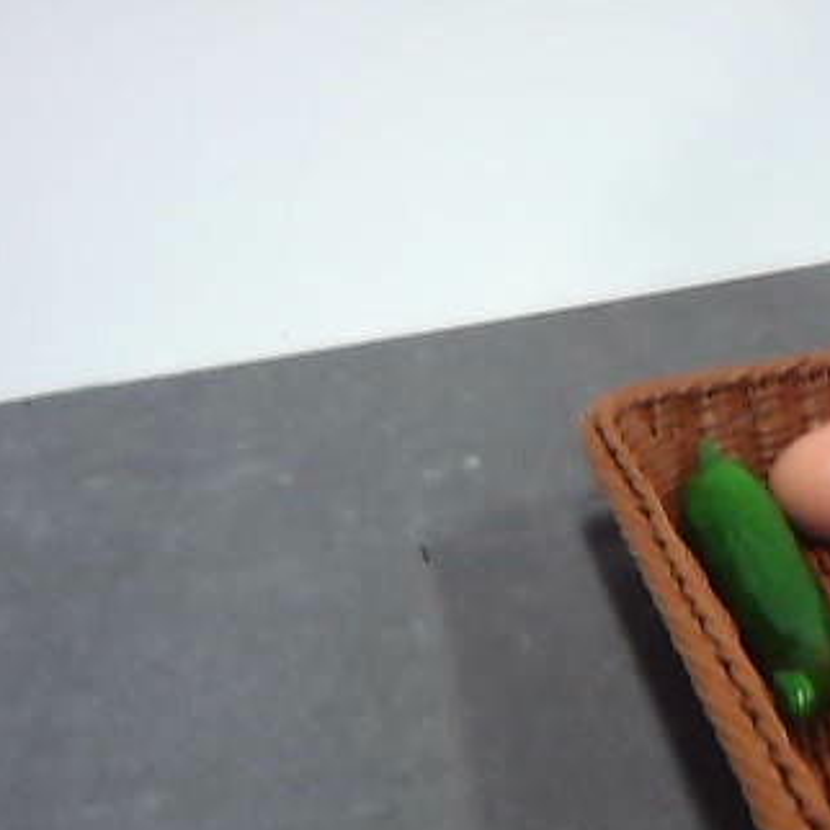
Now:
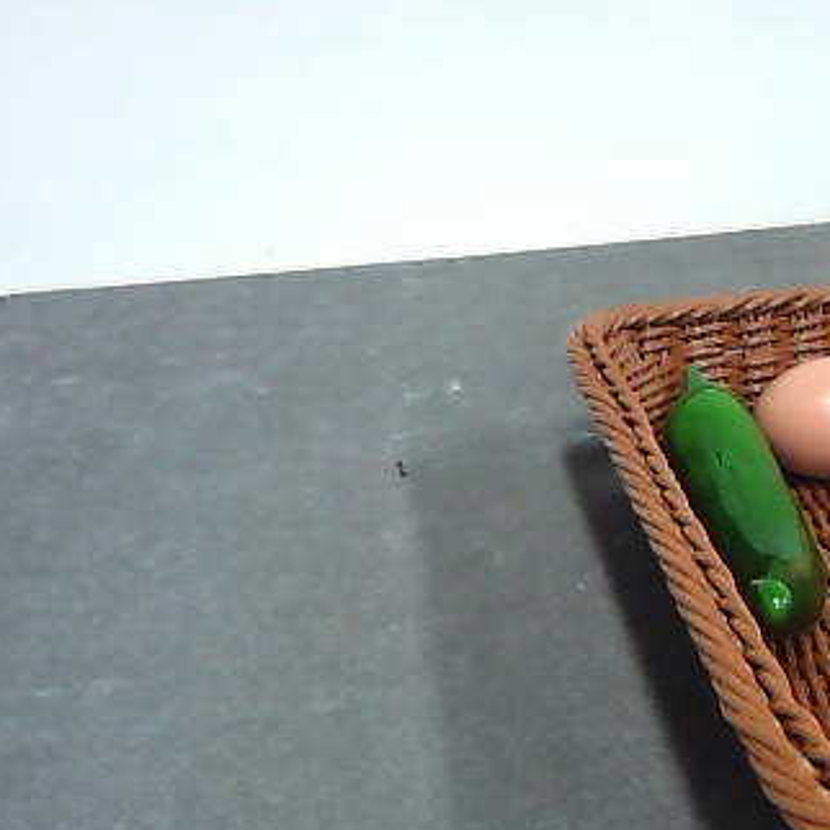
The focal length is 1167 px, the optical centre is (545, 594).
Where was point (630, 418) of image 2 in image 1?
[644, 507]
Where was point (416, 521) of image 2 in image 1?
[443, 608]
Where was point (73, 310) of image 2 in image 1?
[97, 408]
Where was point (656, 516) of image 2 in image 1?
[676, 612]
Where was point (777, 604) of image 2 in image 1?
[800, 698]
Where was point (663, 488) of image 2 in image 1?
[681, 581]
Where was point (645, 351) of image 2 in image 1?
[656, 429]
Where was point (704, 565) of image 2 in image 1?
[727, 663]
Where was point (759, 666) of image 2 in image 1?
[786, 770]
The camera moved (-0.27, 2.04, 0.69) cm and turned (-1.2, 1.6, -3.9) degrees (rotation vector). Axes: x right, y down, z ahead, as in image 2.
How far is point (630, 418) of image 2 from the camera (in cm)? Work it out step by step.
Same point in image 1: (644, 507)
Lens distortion: small
With the camera's turn undone = (644, 507) rotated by (1.2, -1.6, 3.9) degrees = (618, 488)
Shift in y = 488 - 418 = 70 px
Pixels from centre = 488 - 594 = -106 px
Depth = (focal length × move down - pixels from centre × move ahead) / shift = (1167 × 2.04 - (-106) × 0.69) / 70 = (2380.68 - (-73.14)) / 70 = 2453.82 / 70 = 35.1 cm
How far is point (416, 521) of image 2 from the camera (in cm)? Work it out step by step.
Same point in image 1: (443, 608)
Lens distortion: small
With the camera's turn undone = (443, 608) rotated by (1.2, -1.6, 3.9) degrees = (410, 575)
Shift in y = 575 - 521 = 54 px
Pixels from centre = 575 - 594 = -19 px
Depth = (focal length × move down - pixels from centre × move ahead) / shift = (1167 × 2.04 - (-19) × 0.69) / 54 = (2380.68 - (-13.11)) / 54 = 2393.79 / 54 = 44.3 cm
